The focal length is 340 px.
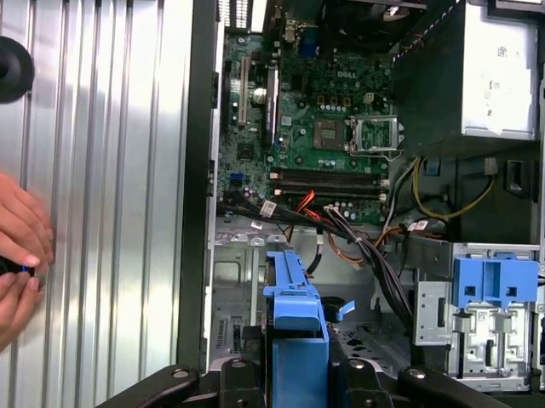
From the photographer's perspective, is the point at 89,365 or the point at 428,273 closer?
the point at 428,273

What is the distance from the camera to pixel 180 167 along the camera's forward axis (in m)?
0.448

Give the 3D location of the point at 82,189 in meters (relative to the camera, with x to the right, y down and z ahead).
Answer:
(-0.245, -0.023, 0.436)

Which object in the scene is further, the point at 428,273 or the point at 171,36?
the point at 171,36

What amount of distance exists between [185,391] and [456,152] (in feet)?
1.377

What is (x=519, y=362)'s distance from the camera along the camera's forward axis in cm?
32.9

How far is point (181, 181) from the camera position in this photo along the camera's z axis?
17.62 inches

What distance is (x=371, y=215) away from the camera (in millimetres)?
460

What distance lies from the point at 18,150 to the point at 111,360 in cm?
29.7

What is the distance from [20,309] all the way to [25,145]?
0.204 m

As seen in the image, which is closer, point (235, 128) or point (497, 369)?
point (497, 369)

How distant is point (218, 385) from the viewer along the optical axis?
10.5cm

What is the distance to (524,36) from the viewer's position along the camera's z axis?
335mm

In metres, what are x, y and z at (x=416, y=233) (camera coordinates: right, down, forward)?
(0.188, 0.033, 0.434)

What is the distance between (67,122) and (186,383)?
0.441m

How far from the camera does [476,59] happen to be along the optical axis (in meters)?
0.330

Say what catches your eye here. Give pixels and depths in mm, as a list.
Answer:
- disk (294, 310): 127 mm

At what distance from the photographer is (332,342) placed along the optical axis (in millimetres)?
133
